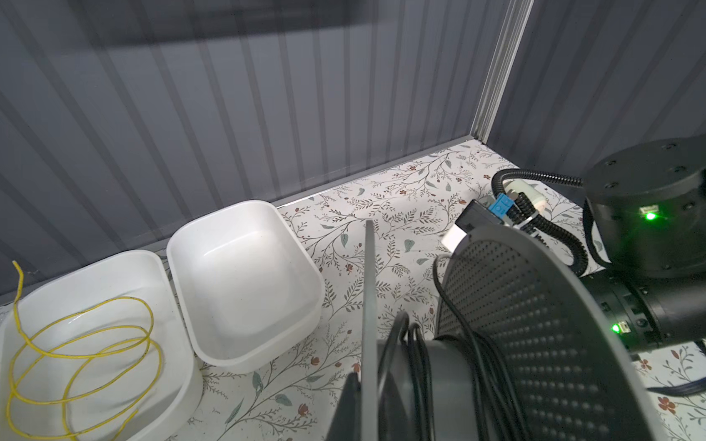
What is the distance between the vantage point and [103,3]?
345mm

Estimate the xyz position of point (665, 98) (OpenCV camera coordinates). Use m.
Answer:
(0.541, -0.197, 0.460)

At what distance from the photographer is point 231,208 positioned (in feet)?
1.565

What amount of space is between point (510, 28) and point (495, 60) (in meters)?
0.067

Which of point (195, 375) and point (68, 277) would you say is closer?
point (195, 375)

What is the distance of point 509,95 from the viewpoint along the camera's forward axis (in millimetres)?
712

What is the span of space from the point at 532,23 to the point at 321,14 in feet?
1.603

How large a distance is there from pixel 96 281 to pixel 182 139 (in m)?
0.223

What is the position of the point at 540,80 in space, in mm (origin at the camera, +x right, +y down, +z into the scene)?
(436, -303, 633)

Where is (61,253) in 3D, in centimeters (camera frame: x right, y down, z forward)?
(-46.8, 5.1, 47.7)

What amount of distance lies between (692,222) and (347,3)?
0.499 m

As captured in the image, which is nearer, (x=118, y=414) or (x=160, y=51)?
(x=118, y=414)

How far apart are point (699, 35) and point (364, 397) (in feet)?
2.303

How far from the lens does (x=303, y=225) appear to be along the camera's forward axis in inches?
21.24

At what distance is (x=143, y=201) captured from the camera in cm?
49.1

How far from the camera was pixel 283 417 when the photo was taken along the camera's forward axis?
328 mm

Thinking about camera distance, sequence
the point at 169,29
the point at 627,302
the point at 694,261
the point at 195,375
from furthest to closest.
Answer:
the point at 169,29 > the point at 195,375 > the point at 627,302 > the point at 694,261

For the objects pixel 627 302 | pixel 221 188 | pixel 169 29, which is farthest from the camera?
pixel 221 188

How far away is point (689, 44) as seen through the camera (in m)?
0.420

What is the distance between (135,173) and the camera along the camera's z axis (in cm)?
46.3

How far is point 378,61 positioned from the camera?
21.59 inches

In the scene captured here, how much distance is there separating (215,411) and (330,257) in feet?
0.810
